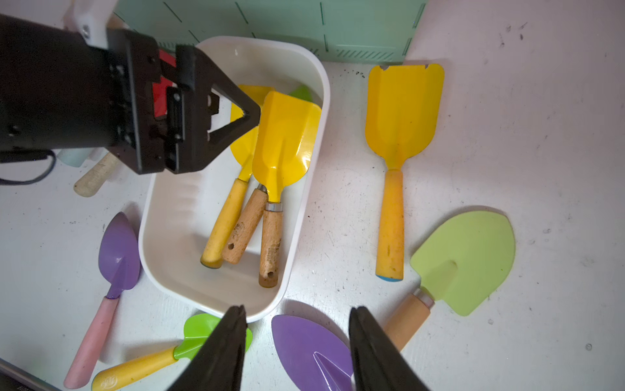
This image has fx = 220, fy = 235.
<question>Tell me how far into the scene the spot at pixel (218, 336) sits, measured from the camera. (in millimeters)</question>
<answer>around 77 mm</answer>
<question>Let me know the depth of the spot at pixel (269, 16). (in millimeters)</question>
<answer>around 220 mm</answer>
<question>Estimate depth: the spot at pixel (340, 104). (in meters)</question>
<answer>around 0.259 m</answer>
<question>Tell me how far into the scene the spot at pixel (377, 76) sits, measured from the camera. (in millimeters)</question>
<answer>around 240 mm</answer>
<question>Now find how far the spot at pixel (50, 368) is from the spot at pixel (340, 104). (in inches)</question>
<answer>around 21.5 in</answer>
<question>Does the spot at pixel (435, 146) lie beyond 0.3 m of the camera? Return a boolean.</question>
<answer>false</answer>
